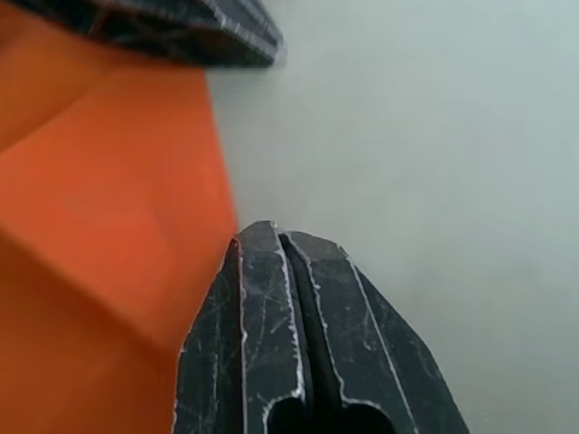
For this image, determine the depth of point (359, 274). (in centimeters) 7.8 centimetres
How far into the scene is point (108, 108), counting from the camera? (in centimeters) 11.1 centimetres
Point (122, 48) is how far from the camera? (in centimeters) 11.3 centimetres
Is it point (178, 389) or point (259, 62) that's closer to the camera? point (178, 389)
